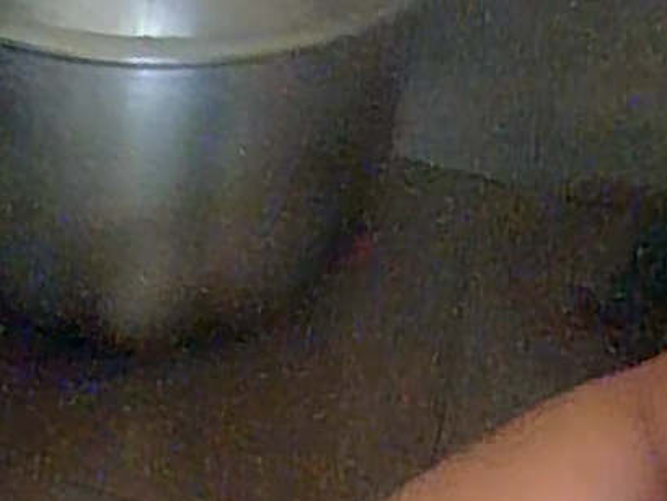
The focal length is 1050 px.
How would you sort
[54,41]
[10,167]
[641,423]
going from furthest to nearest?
[10,167] > [54,41] > [641,423]

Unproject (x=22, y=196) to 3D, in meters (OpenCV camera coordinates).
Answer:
(-0.205, -0.036, 0.675)

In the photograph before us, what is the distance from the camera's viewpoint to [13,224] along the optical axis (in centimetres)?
68.4

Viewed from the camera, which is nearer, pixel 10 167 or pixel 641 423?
pixel 641 423

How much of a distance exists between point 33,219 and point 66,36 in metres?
0.148

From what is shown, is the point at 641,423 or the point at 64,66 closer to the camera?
the point at 641,423

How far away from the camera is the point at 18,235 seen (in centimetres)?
69.0

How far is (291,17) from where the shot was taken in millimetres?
655

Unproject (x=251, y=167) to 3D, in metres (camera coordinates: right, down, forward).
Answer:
(-0.053, -0.053, 0.669)

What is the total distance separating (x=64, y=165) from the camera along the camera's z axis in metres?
0.661

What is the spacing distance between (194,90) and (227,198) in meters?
0.095

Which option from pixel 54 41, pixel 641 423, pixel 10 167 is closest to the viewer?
pixel 641 423

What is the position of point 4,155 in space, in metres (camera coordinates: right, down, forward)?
(-0.211, -0.061, 0.652)

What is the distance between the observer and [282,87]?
0.614 m

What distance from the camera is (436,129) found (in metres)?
0.624

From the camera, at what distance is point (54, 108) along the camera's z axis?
62.8cm

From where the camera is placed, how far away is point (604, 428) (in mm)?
408

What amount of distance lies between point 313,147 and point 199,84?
0.084 meters

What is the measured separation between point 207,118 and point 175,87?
0.098 ft

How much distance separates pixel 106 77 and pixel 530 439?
1.091 feet

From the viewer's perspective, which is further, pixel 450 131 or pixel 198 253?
pixel 198 253

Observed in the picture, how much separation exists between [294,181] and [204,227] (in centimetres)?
7.4

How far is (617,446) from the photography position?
40.5 cm
